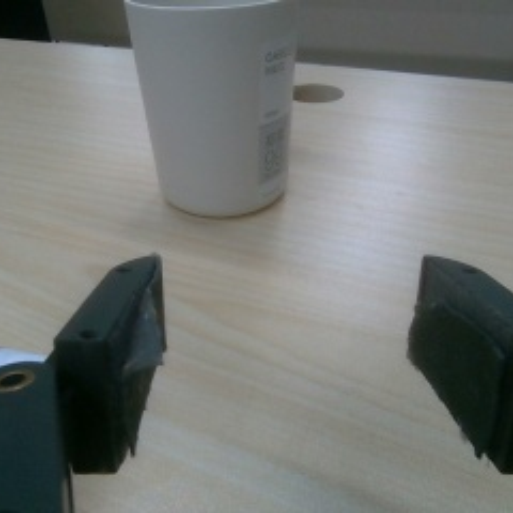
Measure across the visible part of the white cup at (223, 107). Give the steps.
True size ~ 6.5 cm
Edges: (146, 107), (289, 107)
Size in pixels = 289 - 146 = 143 px
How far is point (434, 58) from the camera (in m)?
1.406
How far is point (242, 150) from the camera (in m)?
0.211
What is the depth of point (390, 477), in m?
0.130
